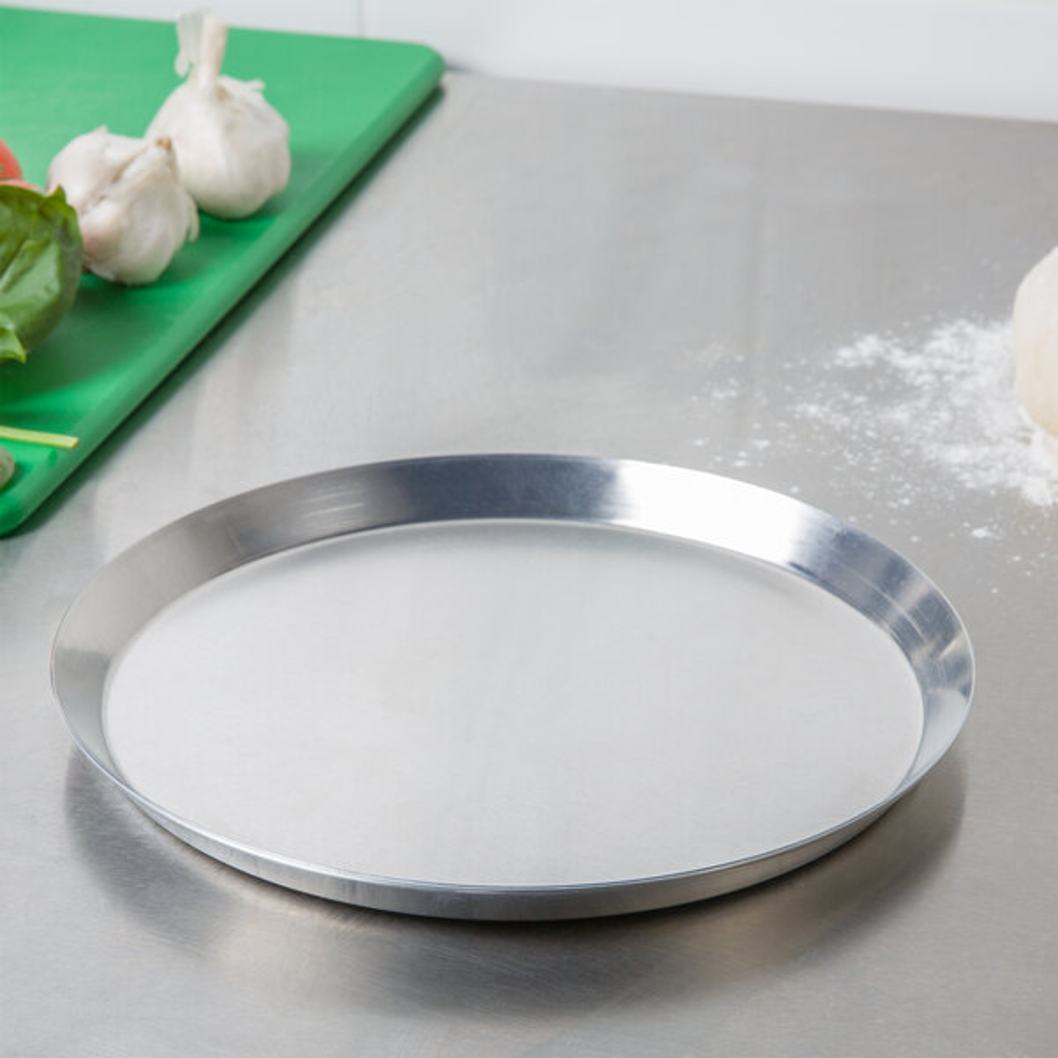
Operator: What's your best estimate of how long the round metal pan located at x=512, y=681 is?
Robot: 278 millimeters
